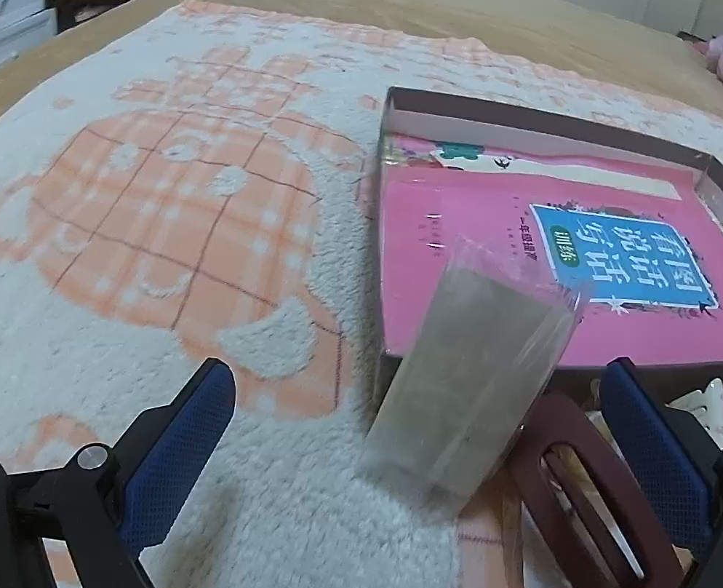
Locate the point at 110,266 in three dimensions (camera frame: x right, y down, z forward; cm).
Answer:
(-12.5, -1.0, 19.8)

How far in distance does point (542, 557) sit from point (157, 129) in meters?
0.334

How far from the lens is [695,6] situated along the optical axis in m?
1.763

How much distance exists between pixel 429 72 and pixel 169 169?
28.6 centimetres

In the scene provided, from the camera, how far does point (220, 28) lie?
1.545ft

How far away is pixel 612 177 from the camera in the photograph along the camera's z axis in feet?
1.010

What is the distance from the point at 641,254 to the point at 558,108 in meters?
0.218

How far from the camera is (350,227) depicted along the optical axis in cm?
23.9

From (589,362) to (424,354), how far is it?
4.24 inches

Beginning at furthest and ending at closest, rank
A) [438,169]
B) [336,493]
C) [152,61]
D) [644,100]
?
[644,100]
[152,61]
[438,169]
[336,493]

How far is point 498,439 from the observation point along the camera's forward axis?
0.124m

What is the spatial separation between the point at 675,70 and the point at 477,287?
1.036 m

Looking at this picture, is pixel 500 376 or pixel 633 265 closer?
pixel 500 376

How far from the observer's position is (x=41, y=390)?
0.147 m

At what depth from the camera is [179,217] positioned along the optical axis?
22.8cm

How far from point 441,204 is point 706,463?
217 millimetres

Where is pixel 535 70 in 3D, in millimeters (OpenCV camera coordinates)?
(204, -263, 456)

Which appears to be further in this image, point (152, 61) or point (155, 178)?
point (152, 61)

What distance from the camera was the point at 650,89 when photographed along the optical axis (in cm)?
54.4

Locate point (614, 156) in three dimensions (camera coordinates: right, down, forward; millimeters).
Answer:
(205, -108, 310)

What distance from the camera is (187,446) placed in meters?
0.088

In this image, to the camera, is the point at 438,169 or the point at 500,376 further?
the point at 438,169

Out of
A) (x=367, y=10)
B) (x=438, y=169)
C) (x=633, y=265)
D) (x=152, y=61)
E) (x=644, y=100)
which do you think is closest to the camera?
(x=633, y=265)
